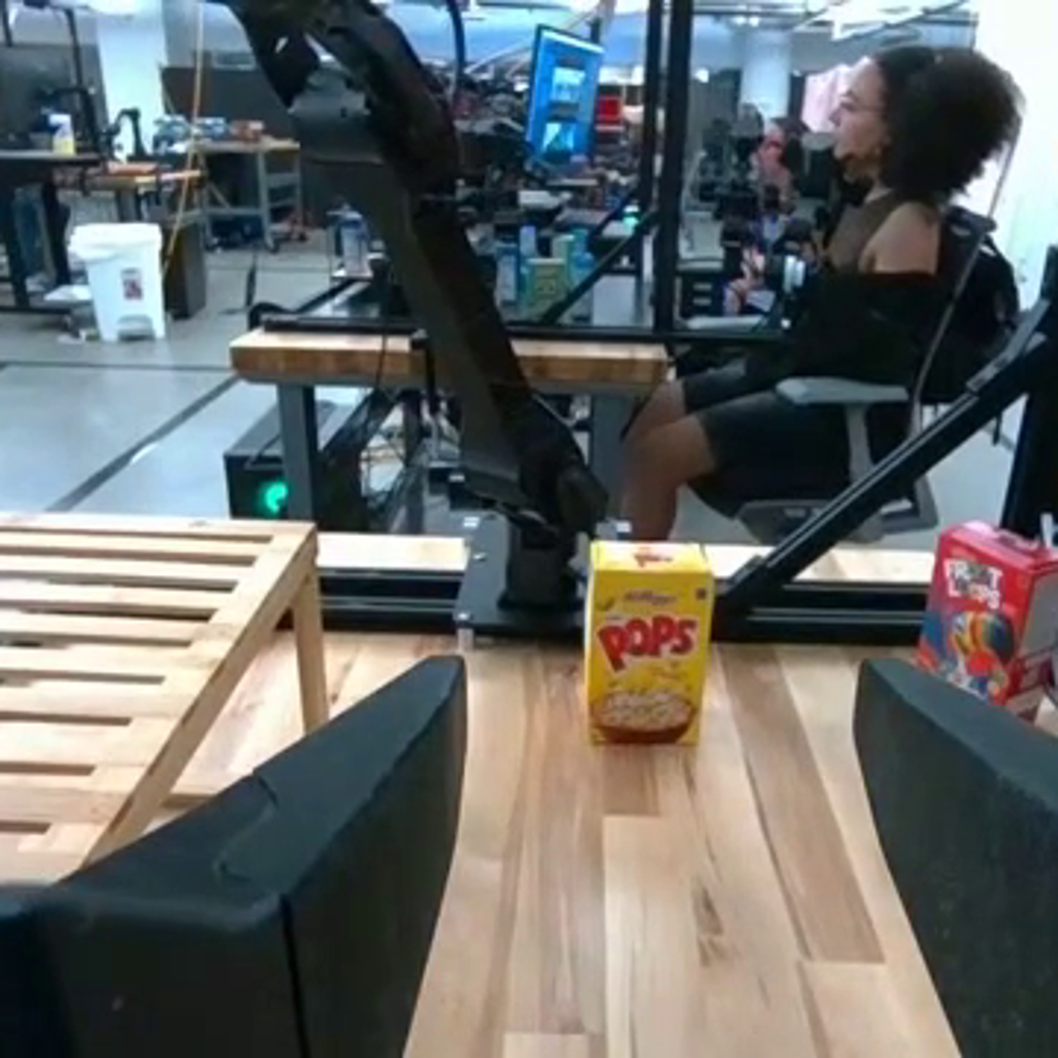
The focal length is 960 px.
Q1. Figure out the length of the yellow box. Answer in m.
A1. 0.125

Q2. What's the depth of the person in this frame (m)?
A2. 1.757

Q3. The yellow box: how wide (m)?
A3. 0.075

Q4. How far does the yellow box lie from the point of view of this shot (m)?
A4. 0.576

